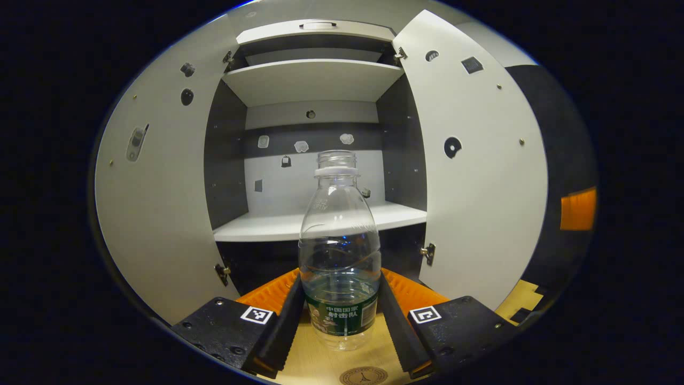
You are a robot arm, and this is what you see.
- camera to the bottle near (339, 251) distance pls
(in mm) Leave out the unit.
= 101
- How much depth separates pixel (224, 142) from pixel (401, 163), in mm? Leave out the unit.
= 120
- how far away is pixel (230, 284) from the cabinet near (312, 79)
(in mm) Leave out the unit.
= 629
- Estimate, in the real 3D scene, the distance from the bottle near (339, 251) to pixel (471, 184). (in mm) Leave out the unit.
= 248
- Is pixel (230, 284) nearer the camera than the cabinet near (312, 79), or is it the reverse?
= pixel (230, 284)
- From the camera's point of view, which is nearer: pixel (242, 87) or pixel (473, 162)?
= pixel (473, 162)
